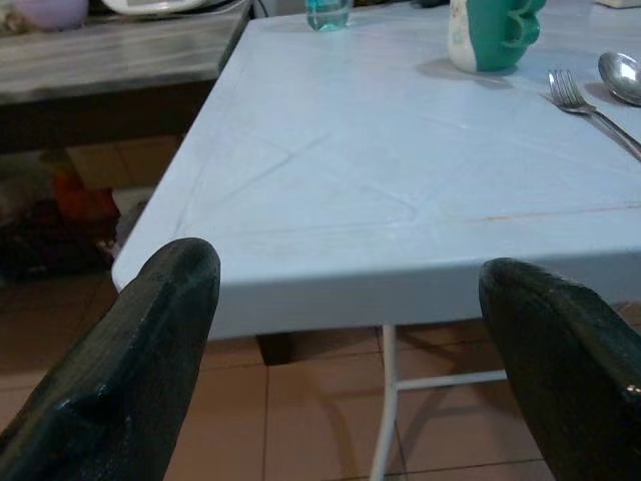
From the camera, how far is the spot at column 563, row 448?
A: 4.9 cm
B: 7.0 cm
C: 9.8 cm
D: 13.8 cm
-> B
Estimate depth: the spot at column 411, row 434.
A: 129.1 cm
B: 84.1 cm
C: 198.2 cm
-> B
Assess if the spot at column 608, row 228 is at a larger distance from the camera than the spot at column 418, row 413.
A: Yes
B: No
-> B
